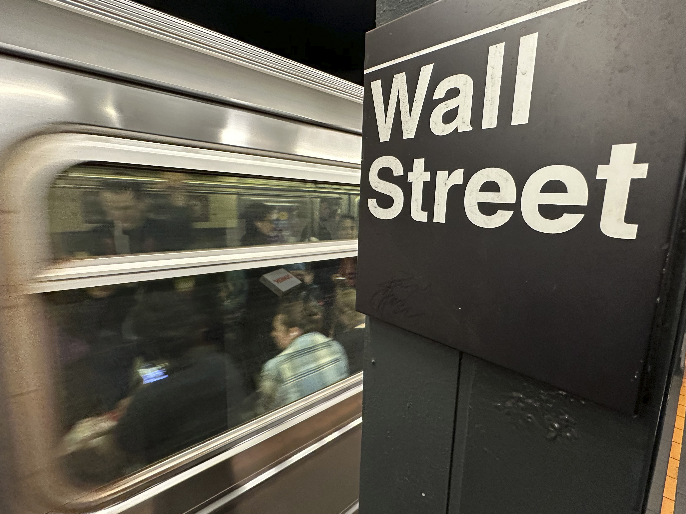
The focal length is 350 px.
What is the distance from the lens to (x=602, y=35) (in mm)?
432

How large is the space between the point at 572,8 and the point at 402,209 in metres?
0.35

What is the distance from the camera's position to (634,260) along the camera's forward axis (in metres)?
0.42

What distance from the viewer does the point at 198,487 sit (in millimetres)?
1305

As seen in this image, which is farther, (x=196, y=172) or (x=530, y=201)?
(x=196, y=172)

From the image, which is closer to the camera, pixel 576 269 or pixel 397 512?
pixel 576 269

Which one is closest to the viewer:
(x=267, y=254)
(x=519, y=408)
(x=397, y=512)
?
(x=519, y=408)

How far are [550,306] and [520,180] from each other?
0.58ft

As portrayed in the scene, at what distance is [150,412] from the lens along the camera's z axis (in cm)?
122

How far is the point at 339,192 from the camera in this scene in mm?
1738

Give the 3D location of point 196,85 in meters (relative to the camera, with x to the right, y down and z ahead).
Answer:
(-0.46, -0.54, 1.09)

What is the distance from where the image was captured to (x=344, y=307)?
1.97 m

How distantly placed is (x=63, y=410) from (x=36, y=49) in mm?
972

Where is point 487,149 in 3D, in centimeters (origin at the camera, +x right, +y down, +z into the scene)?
(21, -16, 53)

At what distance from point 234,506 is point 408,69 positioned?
5.41 ft

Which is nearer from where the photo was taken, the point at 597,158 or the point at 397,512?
the point at 597,158

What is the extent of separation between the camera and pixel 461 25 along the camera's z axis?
1.79 feet

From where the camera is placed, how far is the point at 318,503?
1.78 m

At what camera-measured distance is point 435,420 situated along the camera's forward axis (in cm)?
72

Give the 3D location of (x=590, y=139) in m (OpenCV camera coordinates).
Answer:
(0.30, -0.14, 0.44)

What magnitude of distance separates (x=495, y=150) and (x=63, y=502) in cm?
148

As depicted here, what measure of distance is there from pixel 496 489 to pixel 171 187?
3.81ft

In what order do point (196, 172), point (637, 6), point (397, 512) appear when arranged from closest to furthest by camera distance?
point (637, 6)
point (397, 512)
point (196, 172)
